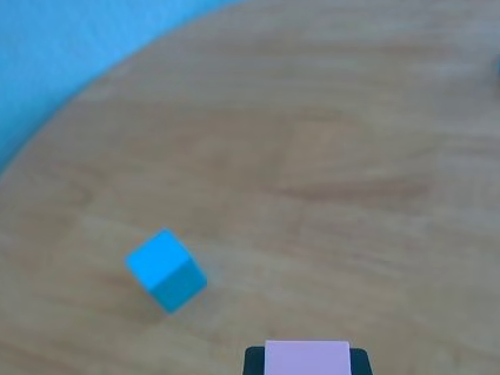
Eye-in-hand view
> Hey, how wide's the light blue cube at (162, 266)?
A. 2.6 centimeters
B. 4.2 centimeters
B.
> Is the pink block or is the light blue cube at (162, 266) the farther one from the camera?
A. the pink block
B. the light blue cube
B.
